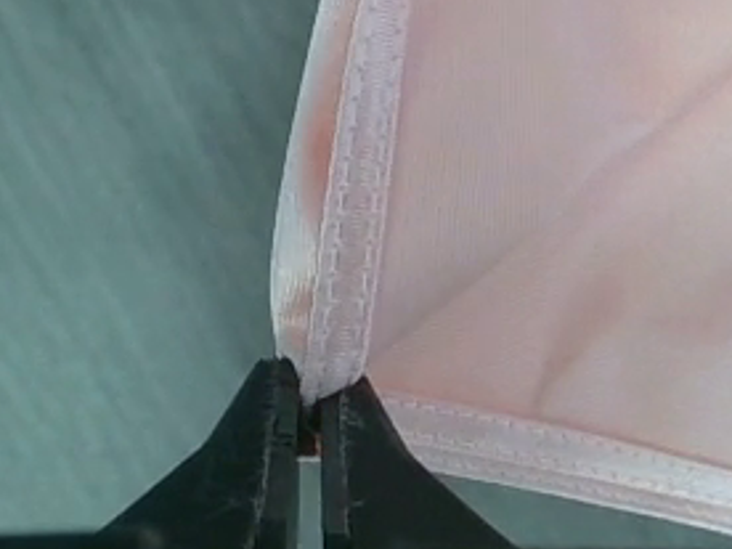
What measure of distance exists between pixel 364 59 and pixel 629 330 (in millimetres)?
62

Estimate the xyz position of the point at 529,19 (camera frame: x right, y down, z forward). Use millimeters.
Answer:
(26, -40, 165)

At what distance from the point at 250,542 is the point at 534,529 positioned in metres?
0.106

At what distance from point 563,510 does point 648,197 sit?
0.183ft

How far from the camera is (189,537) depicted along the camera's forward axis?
8.5cm

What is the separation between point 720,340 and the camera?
0.571ft

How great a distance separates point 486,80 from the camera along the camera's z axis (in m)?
0.166

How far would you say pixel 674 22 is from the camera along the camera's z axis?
16.5 cm

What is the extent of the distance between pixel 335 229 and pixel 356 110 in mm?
19

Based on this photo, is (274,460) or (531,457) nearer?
(274,460)

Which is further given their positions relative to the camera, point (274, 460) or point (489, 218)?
point (489, 218)

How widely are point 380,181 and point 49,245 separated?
57 mm

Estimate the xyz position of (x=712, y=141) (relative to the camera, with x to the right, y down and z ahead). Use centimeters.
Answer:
(5.5, -2.1, 16.8)

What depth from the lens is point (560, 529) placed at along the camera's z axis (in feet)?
0.595

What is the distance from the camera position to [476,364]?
6.77 inches

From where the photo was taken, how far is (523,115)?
0.546ft

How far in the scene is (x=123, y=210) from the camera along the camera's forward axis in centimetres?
17.3

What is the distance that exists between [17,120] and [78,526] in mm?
72

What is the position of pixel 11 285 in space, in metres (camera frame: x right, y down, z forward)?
(-0.060, 0.002, 0.175)

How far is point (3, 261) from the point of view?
174 mm
